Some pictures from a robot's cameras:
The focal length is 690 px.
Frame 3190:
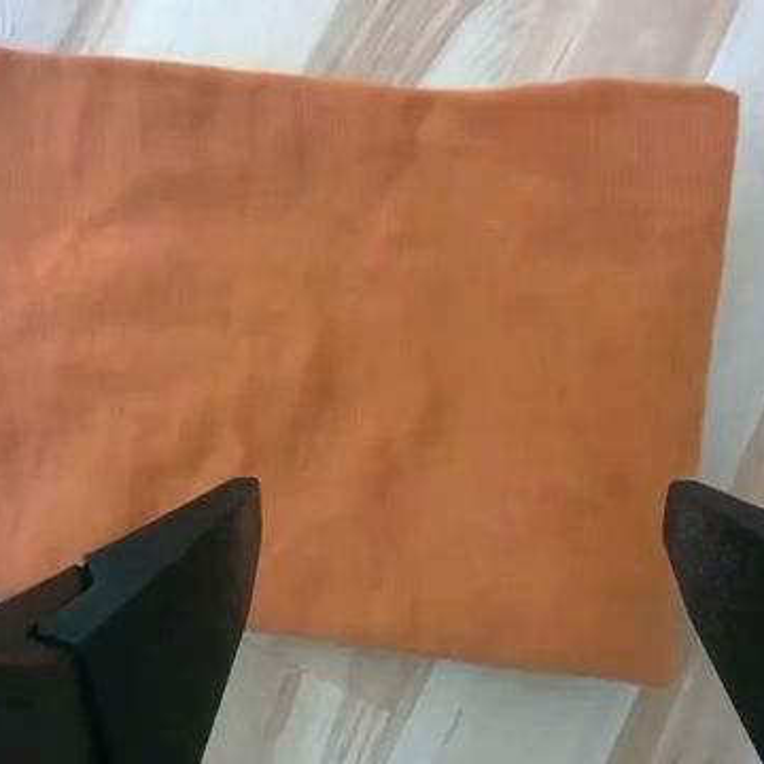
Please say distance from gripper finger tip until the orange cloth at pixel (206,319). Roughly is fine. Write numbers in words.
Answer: eight centimetres
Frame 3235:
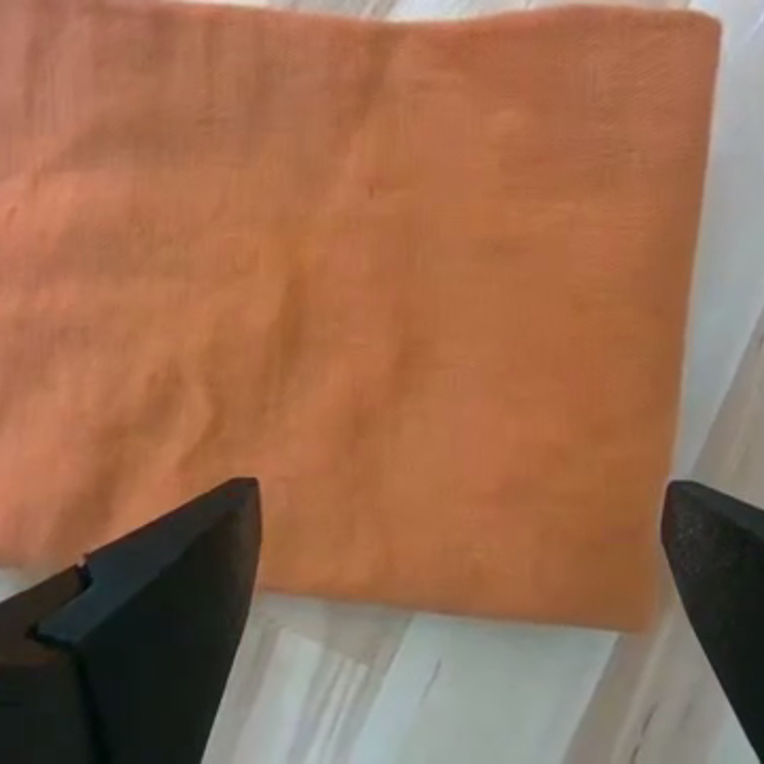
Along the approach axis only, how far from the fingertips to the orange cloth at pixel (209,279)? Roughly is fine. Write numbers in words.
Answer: five centimetres
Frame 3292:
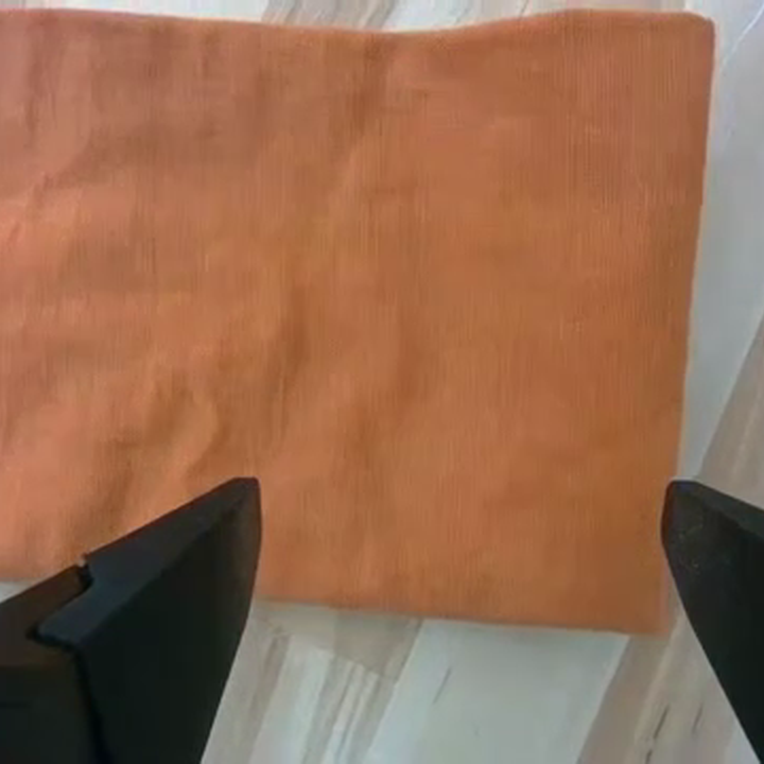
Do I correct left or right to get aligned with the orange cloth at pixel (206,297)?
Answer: left
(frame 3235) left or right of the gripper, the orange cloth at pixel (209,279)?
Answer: left
